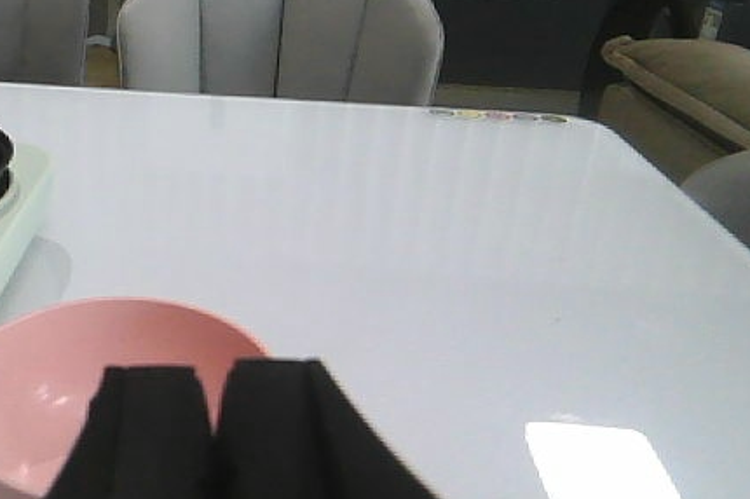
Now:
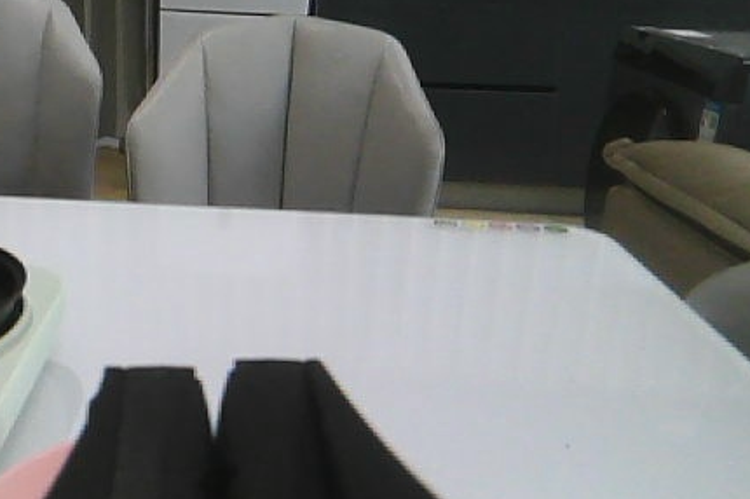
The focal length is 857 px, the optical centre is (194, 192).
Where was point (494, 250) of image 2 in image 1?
[489, 138]
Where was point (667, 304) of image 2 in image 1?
[661, 191]
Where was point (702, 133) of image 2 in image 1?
[703, 32]
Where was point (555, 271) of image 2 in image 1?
[550, 158]
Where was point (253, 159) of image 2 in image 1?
[247, 52]
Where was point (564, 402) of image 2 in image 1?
[554, 281]
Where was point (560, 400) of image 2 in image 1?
[550, 279]
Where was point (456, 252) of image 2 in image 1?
[450, 140]
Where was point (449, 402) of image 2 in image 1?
[439, 280]
